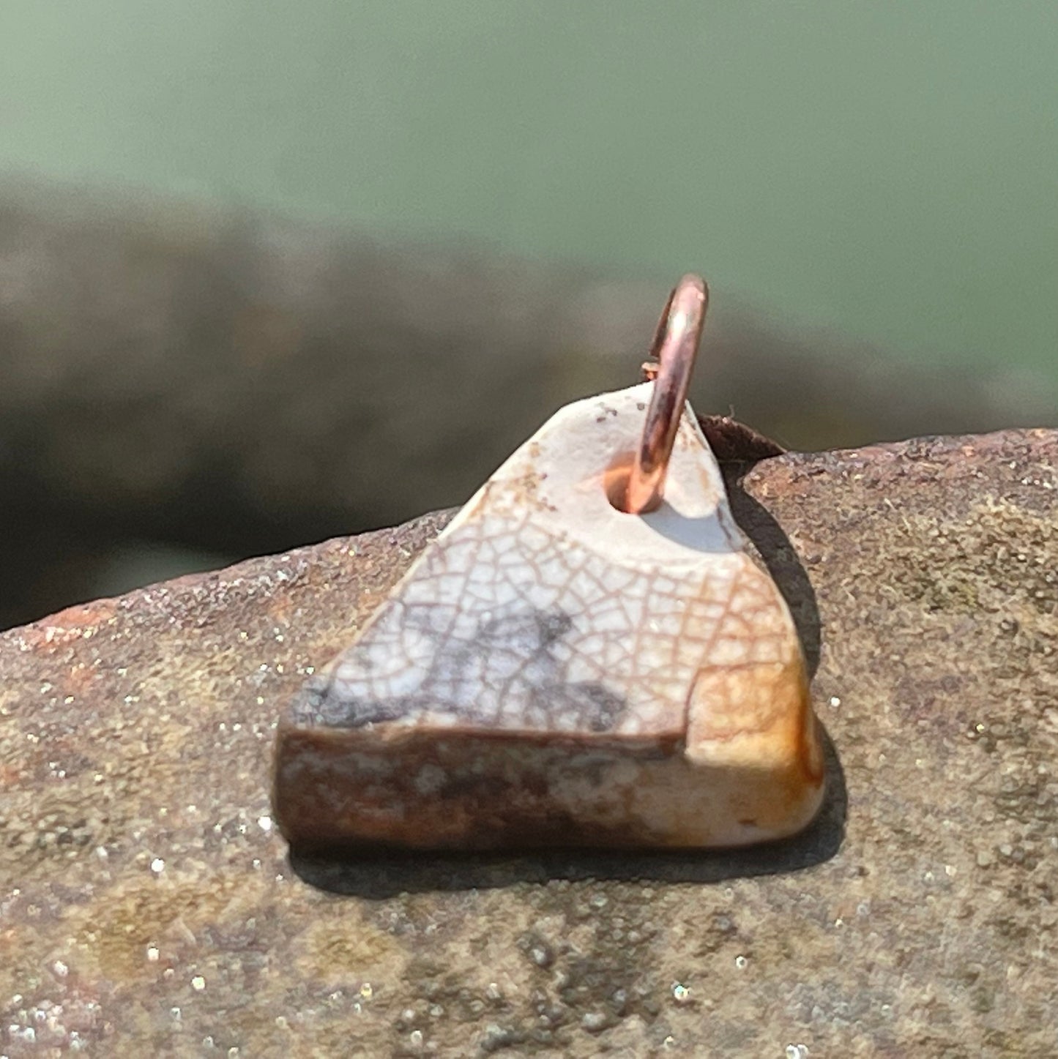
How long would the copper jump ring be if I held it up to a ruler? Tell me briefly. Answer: Approximately 0.010 metres.
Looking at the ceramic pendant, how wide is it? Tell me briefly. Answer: 0.021 metres
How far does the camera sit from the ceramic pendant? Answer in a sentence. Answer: The ceramic pendant sits about 0.081 metres away.
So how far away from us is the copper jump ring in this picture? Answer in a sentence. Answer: I'd say 0.084 metres.
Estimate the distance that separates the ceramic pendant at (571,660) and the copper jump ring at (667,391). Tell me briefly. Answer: Close to 0.012 metres.
